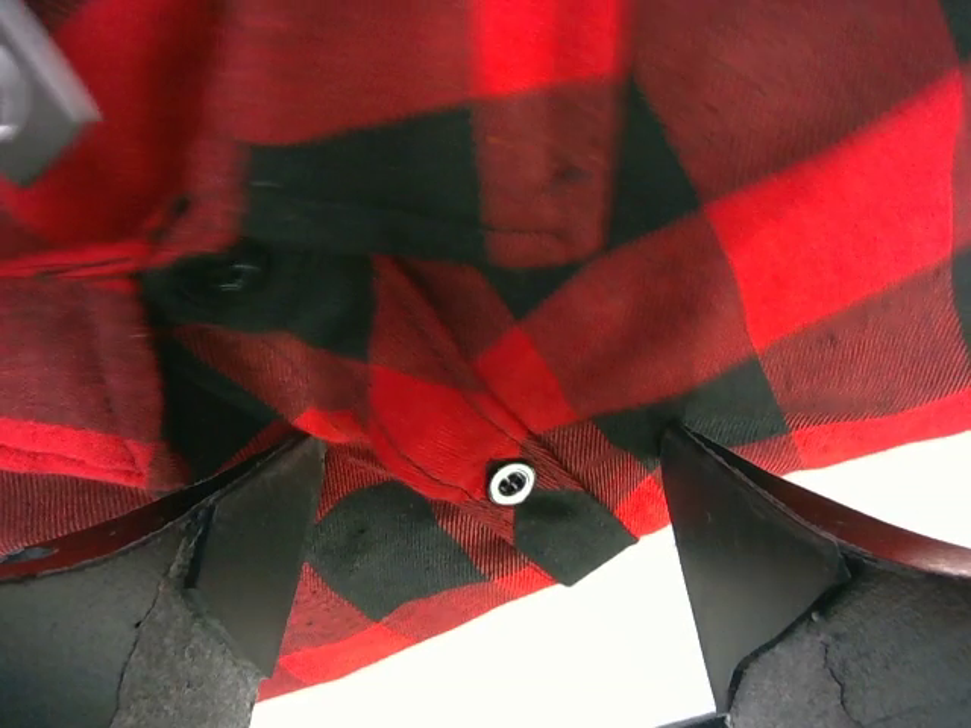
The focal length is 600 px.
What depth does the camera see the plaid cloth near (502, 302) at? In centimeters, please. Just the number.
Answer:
12.6
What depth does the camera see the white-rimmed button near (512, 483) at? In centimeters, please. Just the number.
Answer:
14.1
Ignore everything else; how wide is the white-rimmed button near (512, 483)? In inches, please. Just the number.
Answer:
0.4
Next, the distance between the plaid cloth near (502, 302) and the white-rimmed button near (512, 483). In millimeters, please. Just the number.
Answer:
44
